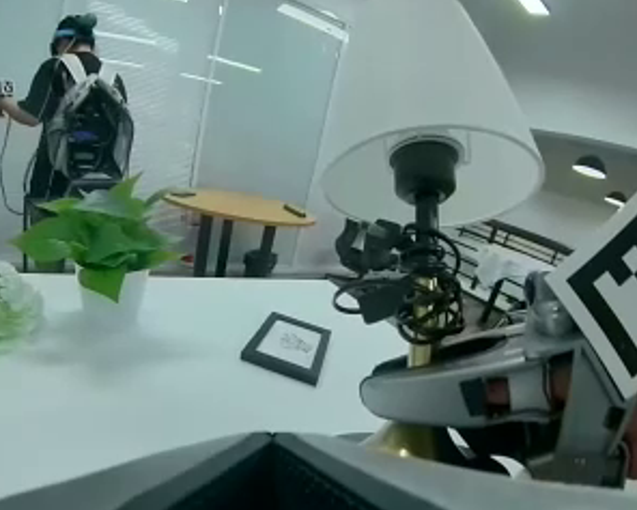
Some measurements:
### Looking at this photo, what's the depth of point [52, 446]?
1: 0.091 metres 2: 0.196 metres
2

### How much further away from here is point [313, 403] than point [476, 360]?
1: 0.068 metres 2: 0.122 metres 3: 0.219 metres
3

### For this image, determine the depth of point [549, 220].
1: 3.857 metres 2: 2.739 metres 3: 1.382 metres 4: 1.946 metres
1

